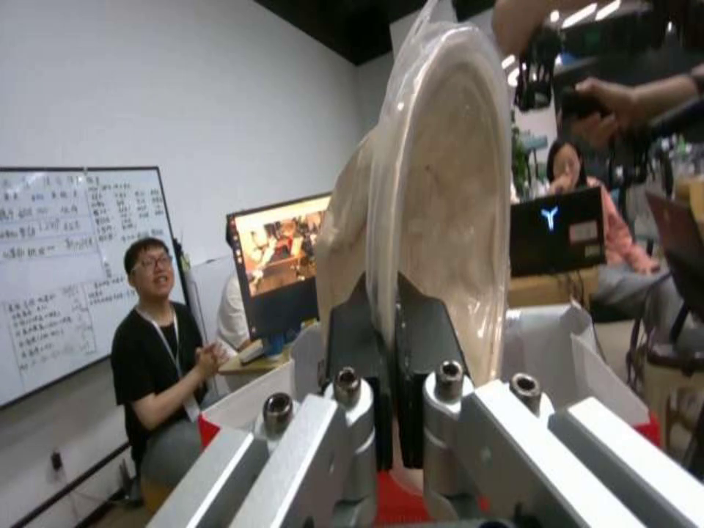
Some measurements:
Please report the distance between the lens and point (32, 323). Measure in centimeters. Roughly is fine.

189

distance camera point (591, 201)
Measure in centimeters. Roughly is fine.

134

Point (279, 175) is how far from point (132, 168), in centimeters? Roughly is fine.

175

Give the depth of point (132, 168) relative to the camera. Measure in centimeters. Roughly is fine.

245

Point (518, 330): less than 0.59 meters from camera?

yes

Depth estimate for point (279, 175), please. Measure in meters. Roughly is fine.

4.03

